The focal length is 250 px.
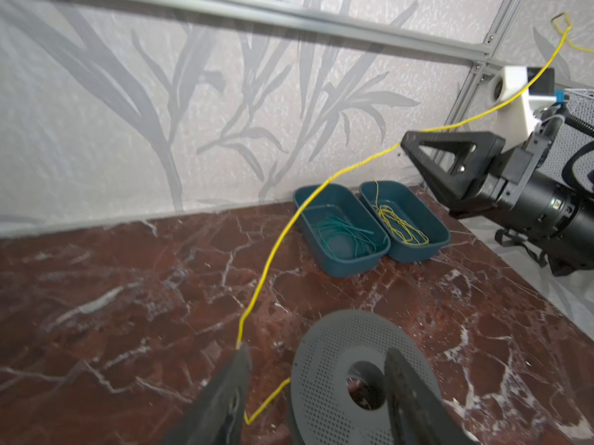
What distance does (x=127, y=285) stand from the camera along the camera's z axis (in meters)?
0.46

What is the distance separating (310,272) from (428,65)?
1.954ft

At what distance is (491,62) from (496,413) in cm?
76.1

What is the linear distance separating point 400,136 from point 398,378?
2.614 ft

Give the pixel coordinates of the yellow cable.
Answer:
(268,261)

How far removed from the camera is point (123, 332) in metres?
0.41

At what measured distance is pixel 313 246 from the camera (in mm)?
525

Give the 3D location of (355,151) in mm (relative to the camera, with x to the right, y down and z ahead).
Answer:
(174, -196, 727)

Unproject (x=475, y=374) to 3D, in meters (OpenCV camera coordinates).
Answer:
(0.307, 0.244, 0.407)

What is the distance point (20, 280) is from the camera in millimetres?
452

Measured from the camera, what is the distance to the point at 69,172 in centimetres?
51.6

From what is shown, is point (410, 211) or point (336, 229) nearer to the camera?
point (336, 229)

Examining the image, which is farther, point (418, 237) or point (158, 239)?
point (418, 237)

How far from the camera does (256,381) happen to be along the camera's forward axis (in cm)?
37.3

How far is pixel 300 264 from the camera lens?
0.54 meters

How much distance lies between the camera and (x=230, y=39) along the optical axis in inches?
18.49

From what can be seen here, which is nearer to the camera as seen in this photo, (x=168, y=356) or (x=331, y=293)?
(x=168, y=356)

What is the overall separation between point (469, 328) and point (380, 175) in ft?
1.62
